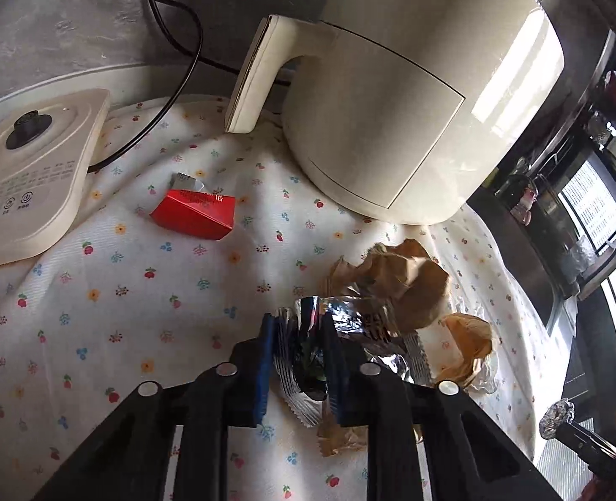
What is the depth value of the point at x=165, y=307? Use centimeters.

12.1 cm

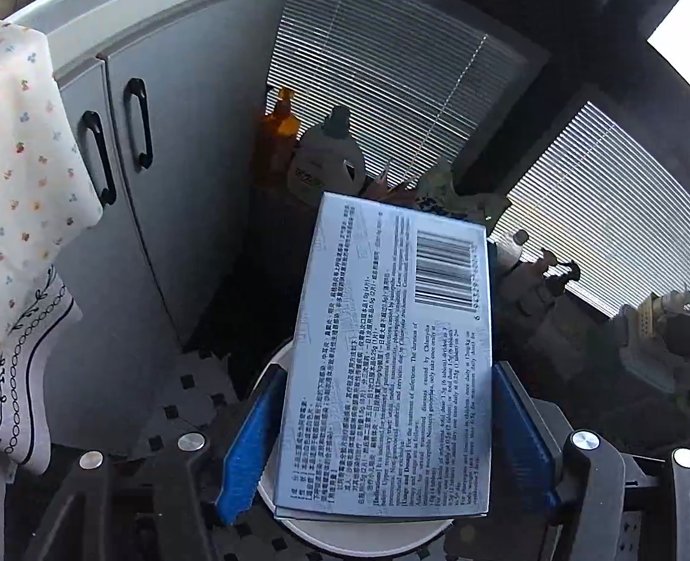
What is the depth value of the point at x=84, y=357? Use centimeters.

42.6 cm

